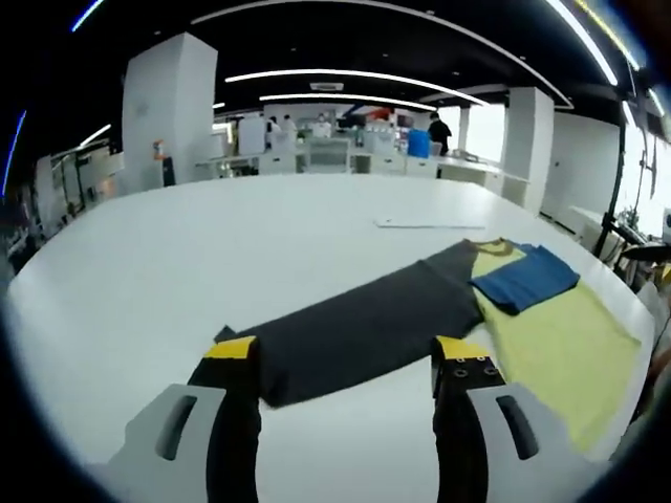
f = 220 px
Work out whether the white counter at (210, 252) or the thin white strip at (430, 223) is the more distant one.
the thin white strip
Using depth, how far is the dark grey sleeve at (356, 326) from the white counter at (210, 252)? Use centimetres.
28.7 cm
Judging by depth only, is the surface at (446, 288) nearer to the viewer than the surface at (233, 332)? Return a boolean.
false
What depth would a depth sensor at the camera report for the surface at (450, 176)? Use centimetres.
315.9 cm
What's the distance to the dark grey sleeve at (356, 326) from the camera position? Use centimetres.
22.3 cm
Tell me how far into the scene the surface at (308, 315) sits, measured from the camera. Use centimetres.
23.4 cm
